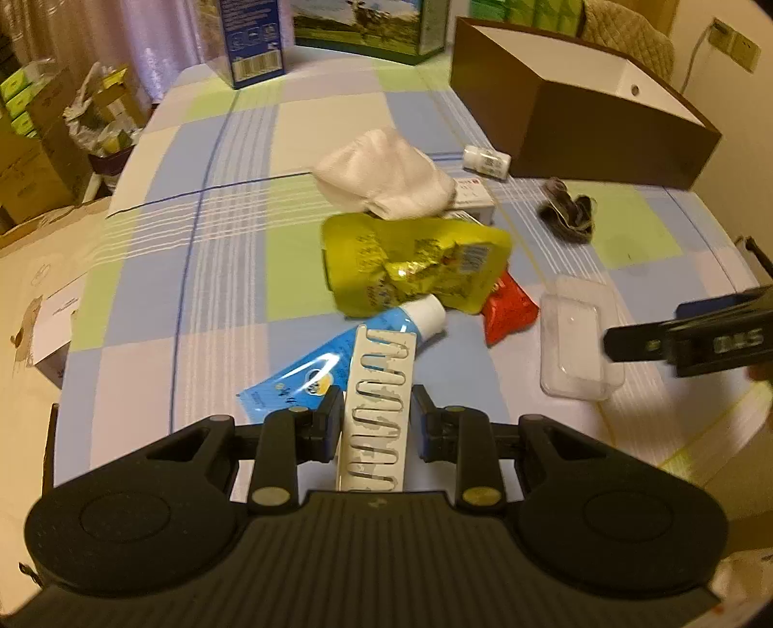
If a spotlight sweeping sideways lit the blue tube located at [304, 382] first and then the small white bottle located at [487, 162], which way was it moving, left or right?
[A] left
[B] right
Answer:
B
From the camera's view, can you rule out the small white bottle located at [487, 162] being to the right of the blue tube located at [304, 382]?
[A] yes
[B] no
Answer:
B
